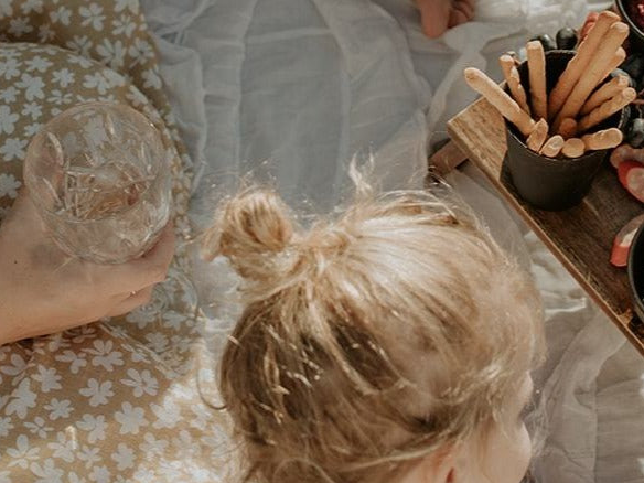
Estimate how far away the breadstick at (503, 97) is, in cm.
130.7
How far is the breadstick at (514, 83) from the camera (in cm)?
133.8
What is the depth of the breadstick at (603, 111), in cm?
130.6
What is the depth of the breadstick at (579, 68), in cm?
129.2
